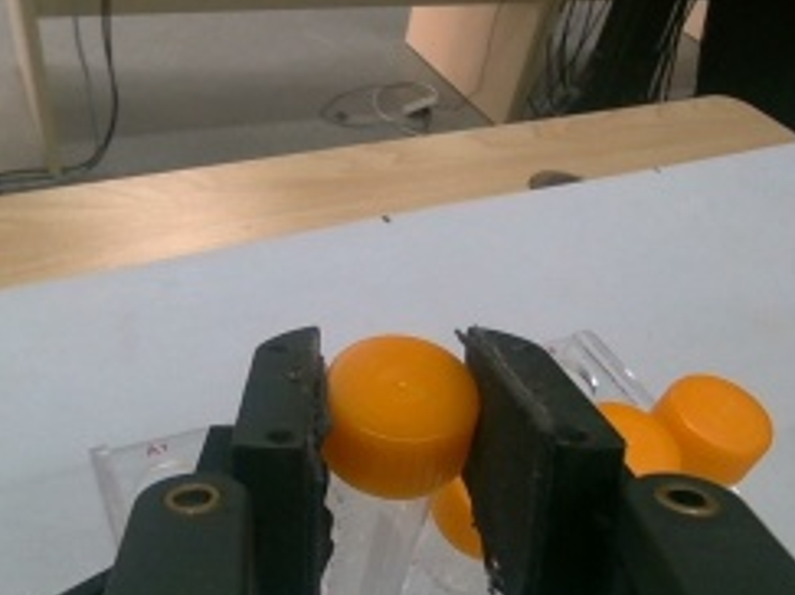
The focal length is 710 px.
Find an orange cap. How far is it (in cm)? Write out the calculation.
Pixel: (708, 410)
Edge pixels: (669, 389), (753, 462)
Size in the image = √((753 - 669)² + (462 - 389)²) = 111 px
Actual size ≈ 2.0 cm
Distance = focal length × actual size / size in the image = 710 × 2.0 / 111 = 12.8 cm
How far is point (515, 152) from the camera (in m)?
0.483
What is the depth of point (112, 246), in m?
0.367
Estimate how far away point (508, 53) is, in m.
1.781
